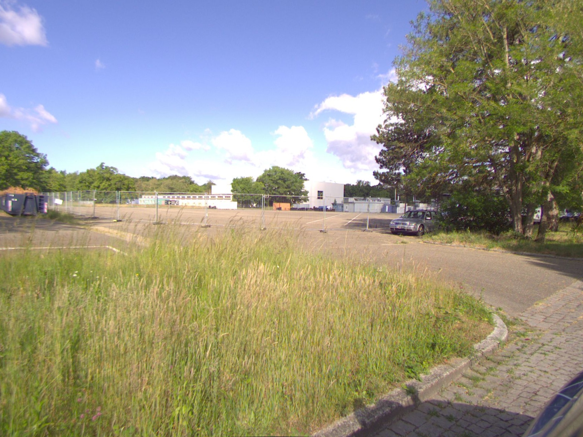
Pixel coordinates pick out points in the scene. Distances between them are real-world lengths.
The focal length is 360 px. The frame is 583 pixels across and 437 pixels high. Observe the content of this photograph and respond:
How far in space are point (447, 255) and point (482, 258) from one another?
97 cm

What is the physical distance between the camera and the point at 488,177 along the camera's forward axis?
20116 millimetres

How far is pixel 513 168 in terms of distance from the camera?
16.5 m

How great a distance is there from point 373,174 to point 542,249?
12909mm

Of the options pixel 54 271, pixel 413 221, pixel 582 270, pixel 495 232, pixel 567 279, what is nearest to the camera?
pixel 54 271

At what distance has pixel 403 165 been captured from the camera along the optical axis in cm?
2613

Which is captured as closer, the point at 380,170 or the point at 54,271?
the point at 54,271

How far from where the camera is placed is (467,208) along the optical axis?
18.8 m

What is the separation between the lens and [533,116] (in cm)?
1384

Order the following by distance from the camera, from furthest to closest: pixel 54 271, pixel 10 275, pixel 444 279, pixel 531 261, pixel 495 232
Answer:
pixel 495 232
pixel 531 261
pixel 444 279
pixel 54 271
pixel 10 275

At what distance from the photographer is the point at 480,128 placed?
17100 millimetres

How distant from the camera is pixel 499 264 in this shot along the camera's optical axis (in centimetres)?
1012

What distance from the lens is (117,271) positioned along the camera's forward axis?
472cm

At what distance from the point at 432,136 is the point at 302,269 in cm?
1875

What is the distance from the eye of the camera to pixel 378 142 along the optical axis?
85.3 feet

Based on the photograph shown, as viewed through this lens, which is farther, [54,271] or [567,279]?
[567,279]

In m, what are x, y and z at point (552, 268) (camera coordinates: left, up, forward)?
(-7.02, -1.28, 10.04)

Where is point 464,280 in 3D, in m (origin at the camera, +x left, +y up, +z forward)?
(-3.70, -1.28, 7.92)

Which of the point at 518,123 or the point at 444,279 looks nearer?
the point at 444,279

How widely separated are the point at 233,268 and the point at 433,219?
15.0m

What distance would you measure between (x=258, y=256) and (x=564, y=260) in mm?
10738

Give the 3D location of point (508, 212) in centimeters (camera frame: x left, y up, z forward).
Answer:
(-1043, 27, 1788)

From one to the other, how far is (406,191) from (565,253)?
41.3 feet
